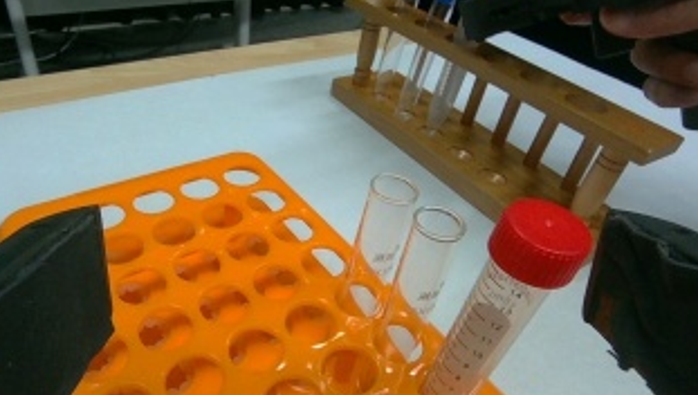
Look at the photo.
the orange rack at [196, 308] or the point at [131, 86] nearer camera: The orange rack at [196, 308]
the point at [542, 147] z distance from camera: 0.342 m
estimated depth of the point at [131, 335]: 0.155 m
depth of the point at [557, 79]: 0.296 m
